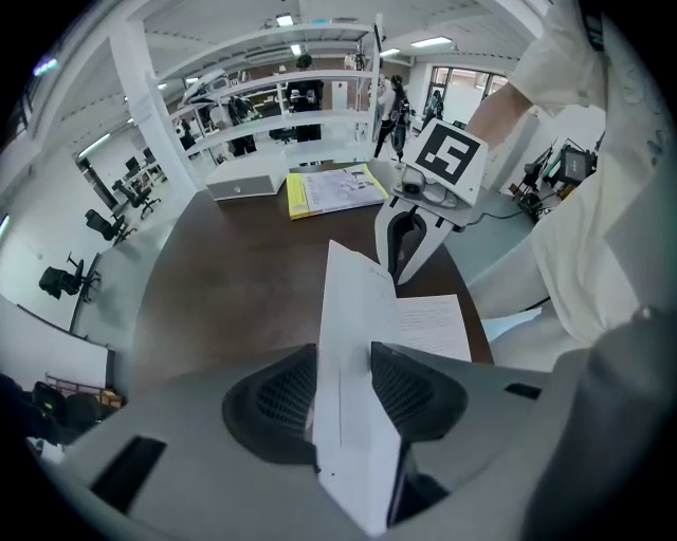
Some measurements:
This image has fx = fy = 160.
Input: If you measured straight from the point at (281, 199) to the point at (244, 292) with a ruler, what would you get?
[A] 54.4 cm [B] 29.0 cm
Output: B
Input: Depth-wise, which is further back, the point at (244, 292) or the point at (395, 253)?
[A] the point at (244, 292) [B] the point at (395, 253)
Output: A
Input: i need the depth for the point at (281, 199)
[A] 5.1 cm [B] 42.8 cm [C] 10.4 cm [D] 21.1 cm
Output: B
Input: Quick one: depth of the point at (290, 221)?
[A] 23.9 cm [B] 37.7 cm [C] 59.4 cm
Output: B
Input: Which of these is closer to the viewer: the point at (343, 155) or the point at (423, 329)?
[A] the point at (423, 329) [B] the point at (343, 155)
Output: A
